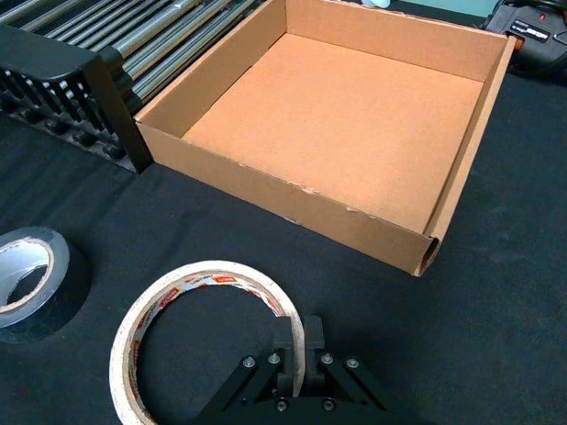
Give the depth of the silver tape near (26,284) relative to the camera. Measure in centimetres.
21.3
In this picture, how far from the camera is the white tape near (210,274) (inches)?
7.8
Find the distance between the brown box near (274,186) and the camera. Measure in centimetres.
20.7
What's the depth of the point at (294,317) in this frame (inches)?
7.2
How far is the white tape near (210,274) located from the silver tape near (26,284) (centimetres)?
11.4
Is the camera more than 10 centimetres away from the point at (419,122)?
yes
